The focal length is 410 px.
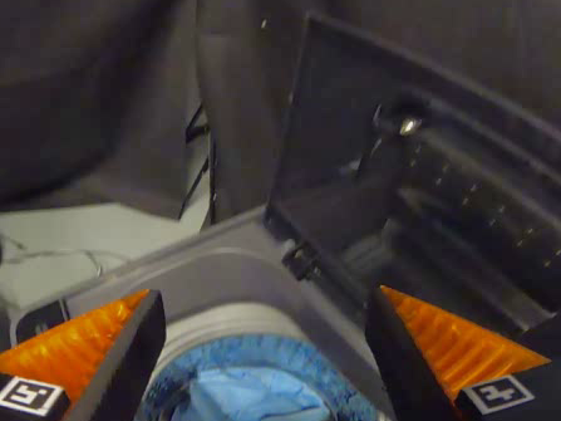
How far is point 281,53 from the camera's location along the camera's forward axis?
783 millimetres

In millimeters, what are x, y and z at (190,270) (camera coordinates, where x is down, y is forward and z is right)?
(66, 370, -82)

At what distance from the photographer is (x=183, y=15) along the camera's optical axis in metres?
0.810

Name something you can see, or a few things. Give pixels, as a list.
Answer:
- washing machine lid [476, 194]
- blue clothes [256, 416]

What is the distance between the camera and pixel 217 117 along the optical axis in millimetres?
985

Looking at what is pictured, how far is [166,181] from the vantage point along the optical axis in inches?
45.99

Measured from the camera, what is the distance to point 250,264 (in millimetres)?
380

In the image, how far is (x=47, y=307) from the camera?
1.071 feet

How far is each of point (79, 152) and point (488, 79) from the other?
97.4 cm

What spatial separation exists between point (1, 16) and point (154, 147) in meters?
0.576

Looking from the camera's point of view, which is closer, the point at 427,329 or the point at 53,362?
the point at 53,362

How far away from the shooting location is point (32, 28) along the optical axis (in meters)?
0.652

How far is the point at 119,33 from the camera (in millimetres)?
770

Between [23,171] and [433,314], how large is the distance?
3.685 ft

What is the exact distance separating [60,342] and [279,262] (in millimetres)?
277

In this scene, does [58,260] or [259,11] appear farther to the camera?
[58,260]

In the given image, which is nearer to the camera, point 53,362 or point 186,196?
point 53,362

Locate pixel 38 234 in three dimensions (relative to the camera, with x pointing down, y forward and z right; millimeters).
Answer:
(117, 1115, -737)
